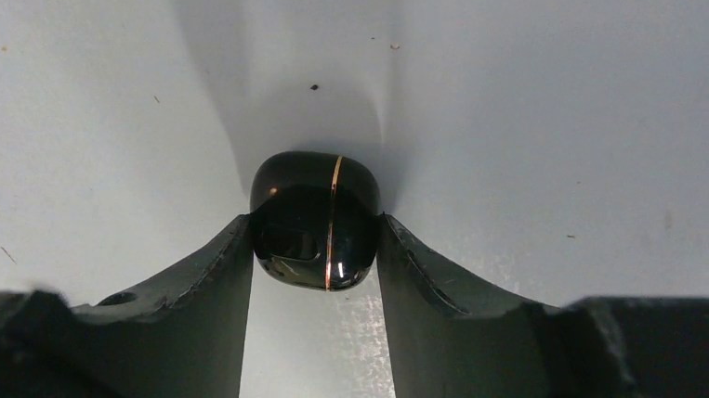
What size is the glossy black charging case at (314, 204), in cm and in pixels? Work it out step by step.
Actual size ≈ 4.7 cm
Endpoints: (311, 287), (316, 153)
Apparent size = √((316 − 311)² + (287 − 153)²) = 134 px
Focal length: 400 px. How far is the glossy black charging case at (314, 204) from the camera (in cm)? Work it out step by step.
Depth = focal length × actual size / apparent size = 400 × 4.7 / 134 = 14.0 cm
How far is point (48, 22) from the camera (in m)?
0.132
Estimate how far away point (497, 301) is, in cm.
7.1
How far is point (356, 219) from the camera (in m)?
0.132
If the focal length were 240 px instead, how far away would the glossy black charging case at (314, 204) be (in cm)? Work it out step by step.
Depth = focal length × actual size / apparent size = 240 × 4.7 / 134 = 8.4 cm
